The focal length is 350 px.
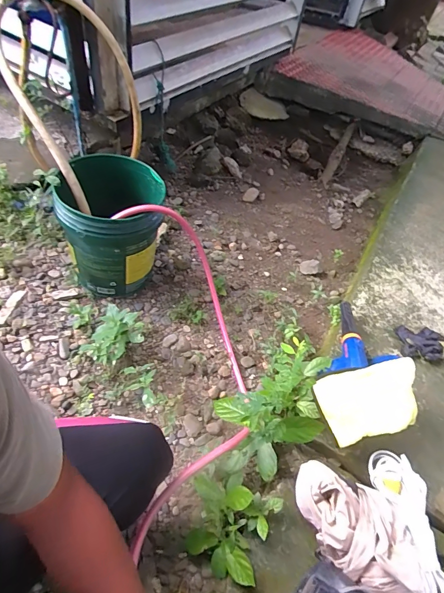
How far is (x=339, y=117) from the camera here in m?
2.20

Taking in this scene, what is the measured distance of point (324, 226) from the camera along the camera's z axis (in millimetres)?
1573

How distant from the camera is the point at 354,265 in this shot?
1.41 metres

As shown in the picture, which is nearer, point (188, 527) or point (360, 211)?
point (188, 527)

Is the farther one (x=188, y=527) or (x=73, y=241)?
(x=73, y=241)

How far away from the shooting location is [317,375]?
85.4cm

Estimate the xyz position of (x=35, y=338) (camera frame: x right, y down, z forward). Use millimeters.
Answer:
(-521, 117, 978)

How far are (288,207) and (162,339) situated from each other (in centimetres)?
91.8

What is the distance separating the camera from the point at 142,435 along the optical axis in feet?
2.02

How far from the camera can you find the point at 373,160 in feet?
7.00

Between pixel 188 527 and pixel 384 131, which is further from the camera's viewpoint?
pixel 384 131

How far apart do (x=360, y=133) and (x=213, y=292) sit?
1.72 metres

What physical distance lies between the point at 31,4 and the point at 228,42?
3.135 ft

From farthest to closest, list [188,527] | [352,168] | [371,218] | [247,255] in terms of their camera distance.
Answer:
[352,168], [371,218], [247,255], [188,527]

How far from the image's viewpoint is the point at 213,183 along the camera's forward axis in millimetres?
1623

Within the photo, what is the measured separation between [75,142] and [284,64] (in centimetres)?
140.2

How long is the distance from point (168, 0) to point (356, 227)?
114.5cm

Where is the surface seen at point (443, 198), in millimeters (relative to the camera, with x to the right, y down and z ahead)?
(1046, -461, 1693)

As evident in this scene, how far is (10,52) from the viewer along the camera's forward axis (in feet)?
4.92

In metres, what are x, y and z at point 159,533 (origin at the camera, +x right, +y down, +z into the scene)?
(-0.134, 0.511, 0.748)

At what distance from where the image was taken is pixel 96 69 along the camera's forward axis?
1.21 m

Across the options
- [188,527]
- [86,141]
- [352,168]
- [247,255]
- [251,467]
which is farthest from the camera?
[352,168]

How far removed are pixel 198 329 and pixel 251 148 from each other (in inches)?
50.37
